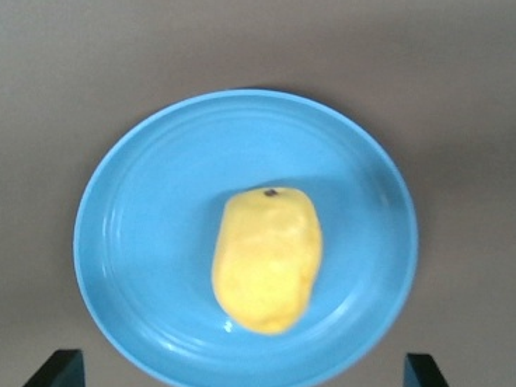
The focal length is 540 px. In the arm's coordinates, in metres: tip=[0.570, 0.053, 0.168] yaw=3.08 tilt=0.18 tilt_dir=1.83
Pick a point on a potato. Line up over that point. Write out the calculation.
Potato: at (269, 260)
Where the gripper would land: (248, 211)
Offset right in the picture ≈ 0.011 m
Offset up in the picture ≈ -0.025 m
Picture right, in the arm's axes = (cos(yaw), sin(yaw)) = (cos(3.08), sin(3.08)) = (-0.998, 0.062)
Picture up, in the arm's axes = (-sin(yaw), cos(yaw)) = (-0.062, -0.998)
Move = offset right · picture right + offset up · picture up = 0.011 · (-0.998, 0.062) + (-0.025) · (-0.062, -0.998) = (-0.009, 0.026) m
Goal = tip + move = (0.570, 0.053) + (-0.009, 0.026) = (0.561, 0.079) m
Length of the move = √((-0.009)² + 0.026²) = 0.028 m
Already lined up (within 0.02 m)? 0.028 ≥ 0.02, so no
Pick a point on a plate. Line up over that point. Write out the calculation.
Plate: at (135, 236)
Where the gripper would land: (248, 211)
Offset right in the picture ≈ -0.068 m
Offset up in the picture ≈ -0.025 m
Picture right, in the arm's axes = (cos(yaw), sin(yaw)) = (cos(3.08), sin(3.08)) = (-0.998, 0.062)
Picture up, in the arm's axes = (-sin(yaw), cos(yaw)) = (-0.062, -0.998)
Move = offset right · picture right + offset up · picture up = -0.068 · (-0.998, 0.062) + (-0.025) · (-0.062, -0.998) = (0.069, 0.021) m
Goal = tip + move = (0.570, 0.053) + (0.069, 0.021) = (0.639, 0.074) m
Length of the move = √(0.069² + 0.021²) = 0.072 m
Already lined up (within 0.02 m)? 0.072 ≥ 0.02, so no
